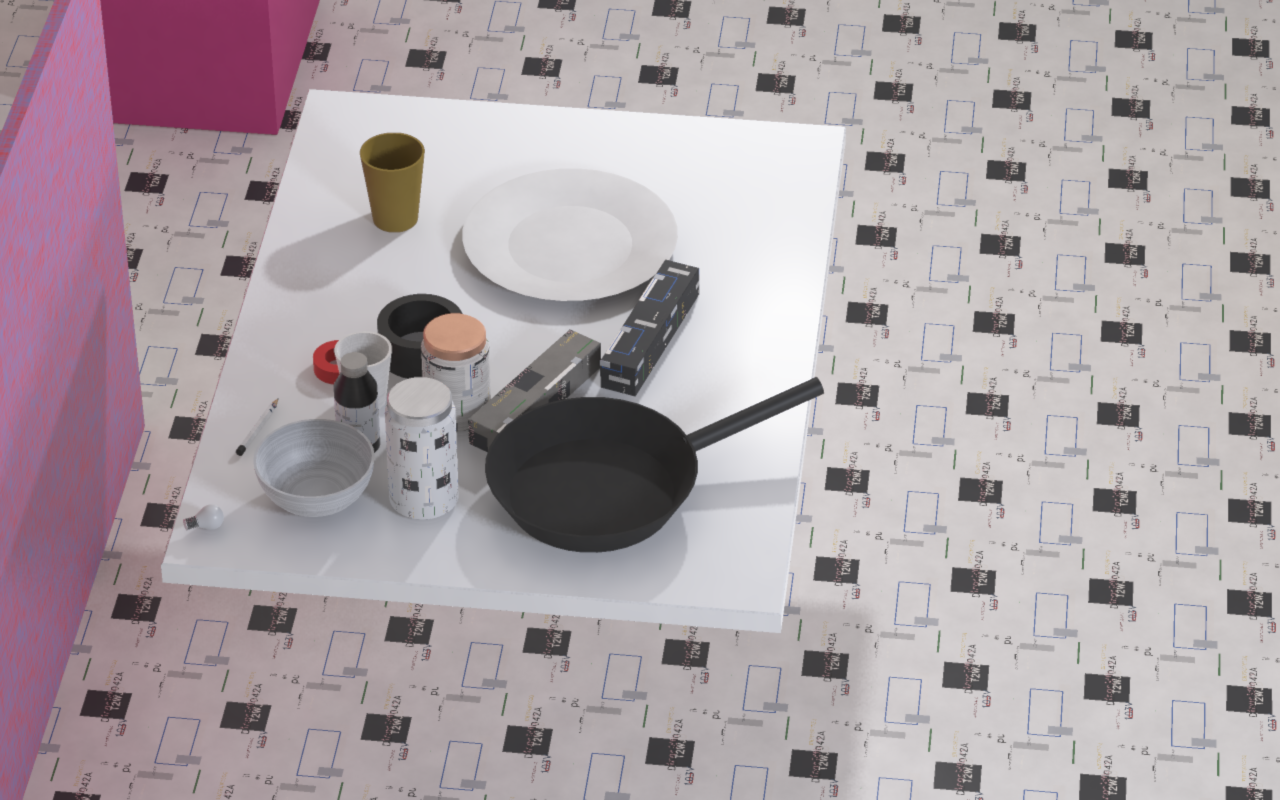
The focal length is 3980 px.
Query: How far is the cup seen at x=393, y=179 to the jar seen at x=458, y=362? Measure in metres. Leave out the unit.
Result: 0.38
Query: Compute the depth of the spot at x=302, y=456 in camera coordinates. Measure in metres. Leave out the unit.
Result: 4.52
Query: What's the z-distance of the jar seen at x=458, y=362 from the camera? Measure in metres. Leave out the unit.
Result: 4.52
Query: Is it the case that the spot at x=1037, y=490 is closer to the camera than the spot at x=643, y=499? Yes or no?
Result: No.
